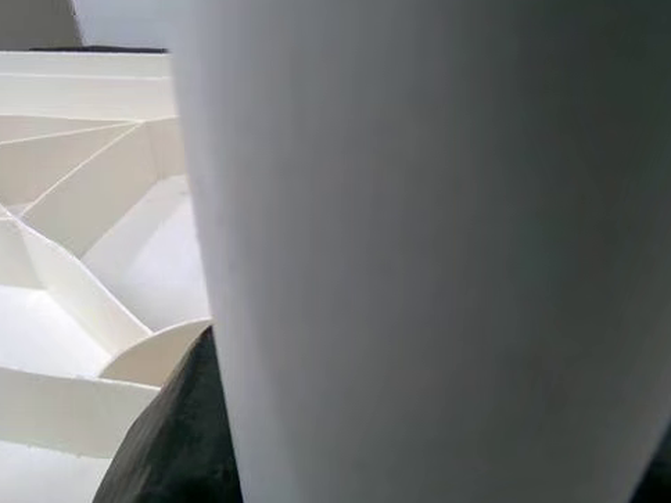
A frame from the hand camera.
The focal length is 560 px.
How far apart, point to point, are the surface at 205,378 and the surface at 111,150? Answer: 226 mm
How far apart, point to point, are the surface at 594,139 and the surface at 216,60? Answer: 31 mm
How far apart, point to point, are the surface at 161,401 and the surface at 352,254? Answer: 35 mm
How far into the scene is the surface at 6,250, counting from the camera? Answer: 206 mm
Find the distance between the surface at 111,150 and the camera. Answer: 266 mm
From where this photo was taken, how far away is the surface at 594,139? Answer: 41 mm
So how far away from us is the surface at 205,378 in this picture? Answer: 68 mm
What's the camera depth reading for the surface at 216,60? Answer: 48 mm
